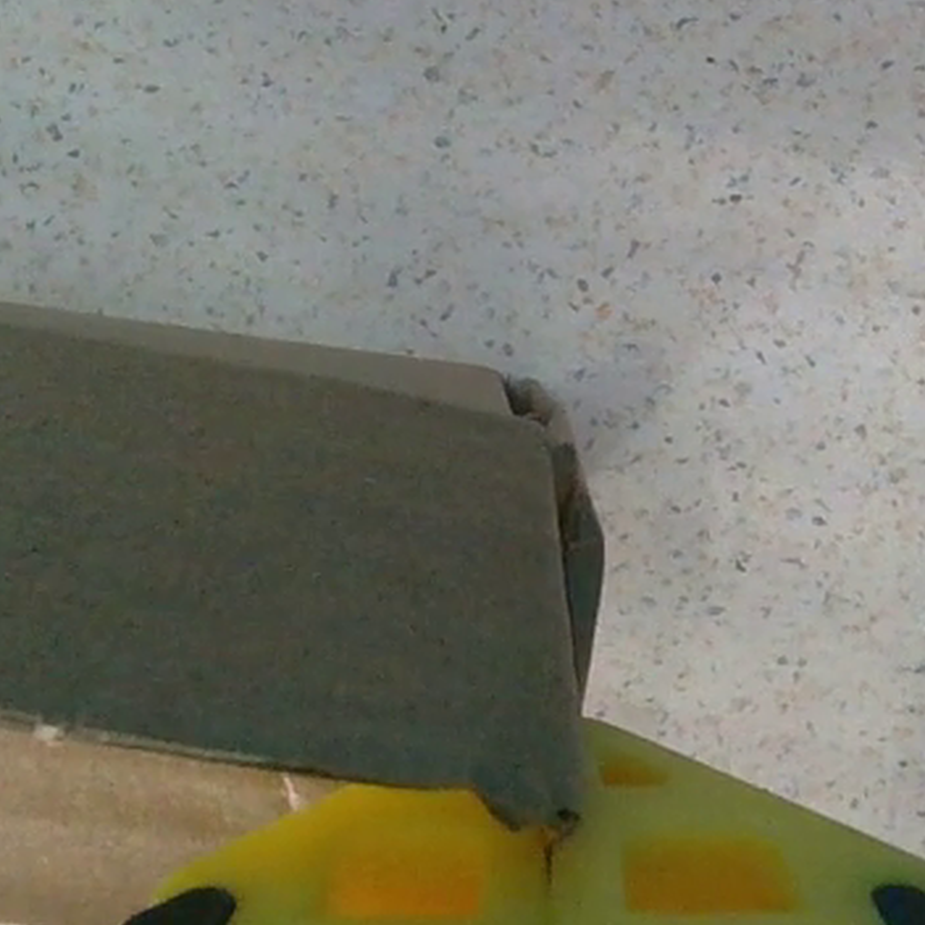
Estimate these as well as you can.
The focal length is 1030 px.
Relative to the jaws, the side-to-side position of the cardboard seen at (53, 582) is 4 cm to the left.
